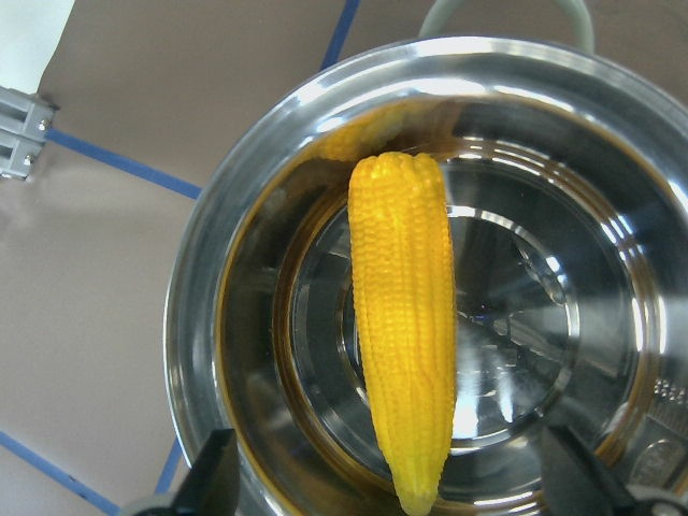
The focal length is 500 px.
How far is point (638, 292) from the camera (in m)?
0.24
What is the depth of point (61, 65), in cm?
41.1
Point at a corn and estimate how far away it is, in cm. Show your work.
Position in the image: (402, 258)
Opposite edges: (359, 336), (455, 331)
Size in pixels = sqrt((455 - 359)**2 + (336 - 331)**2) = 96 px
Physical size ~ 4.7 cm
Depth = focal length * physical size / size in pixels = 500 * 4.7 / 96 = 24.5 cm
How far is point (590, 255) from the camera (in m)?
0.25
